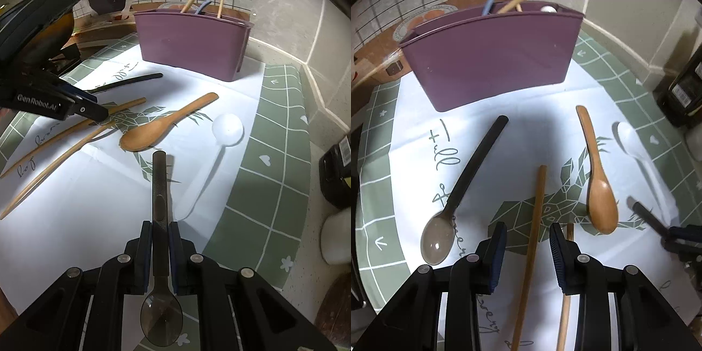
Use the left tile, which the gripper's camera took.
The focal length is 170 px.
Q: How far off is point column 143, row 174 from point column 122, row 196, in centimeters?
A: 3 cm
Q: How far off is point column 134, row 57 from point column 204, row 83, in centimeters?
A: 17 cm
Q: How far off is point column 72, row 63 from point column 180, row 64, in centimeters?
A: 28 cm
